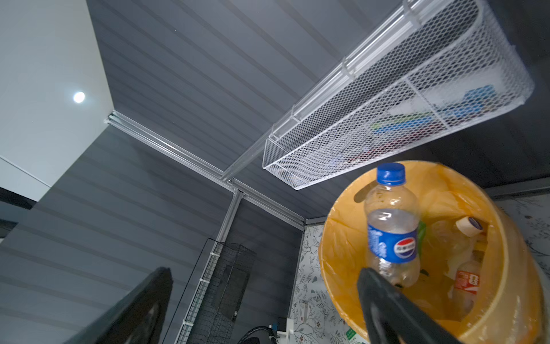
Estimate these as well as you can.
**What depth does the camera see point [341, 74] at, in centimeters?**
33.6 cm

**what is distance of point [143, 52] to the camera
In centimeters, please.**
45.8 cm

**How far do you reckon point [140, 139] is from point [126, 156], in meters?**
0.077 m

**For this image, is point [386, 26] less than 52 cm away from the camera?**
yes

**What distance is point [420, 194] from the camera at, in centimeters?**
37.5 cm

